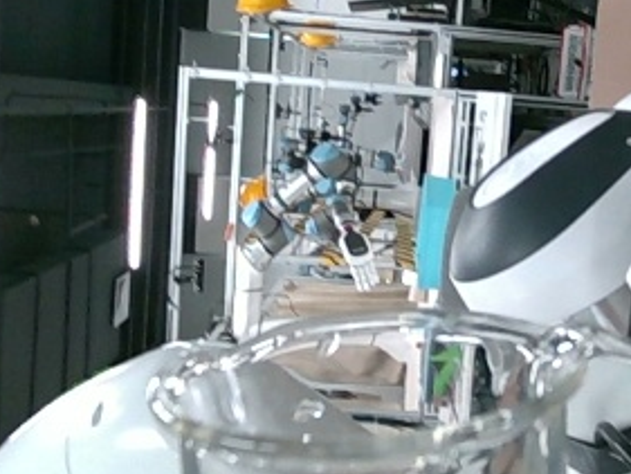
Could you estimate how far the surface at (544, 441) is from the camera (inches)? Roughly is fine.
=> 4 in
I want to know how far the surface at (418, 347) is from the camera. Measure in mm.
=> 138 mm
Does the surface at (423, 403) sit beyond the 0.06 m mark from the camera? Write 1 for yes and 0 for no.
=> 1
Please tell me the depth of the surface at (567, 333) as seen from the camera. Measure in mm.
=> 123 mm
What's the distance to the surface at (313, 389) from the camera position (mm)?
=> 134 mm
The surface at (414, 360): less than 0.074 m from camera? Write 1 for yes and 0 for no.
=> 0
